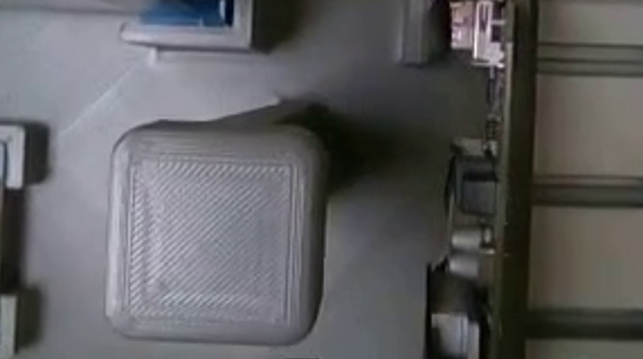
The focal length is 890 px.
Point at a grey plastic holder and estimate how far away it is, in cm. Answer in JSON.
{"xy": [214, 205], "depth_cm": 11.6}
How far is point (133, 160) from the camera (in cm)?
11.7
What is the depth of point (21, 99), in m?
0.255
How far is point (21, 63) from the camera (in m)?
0.255
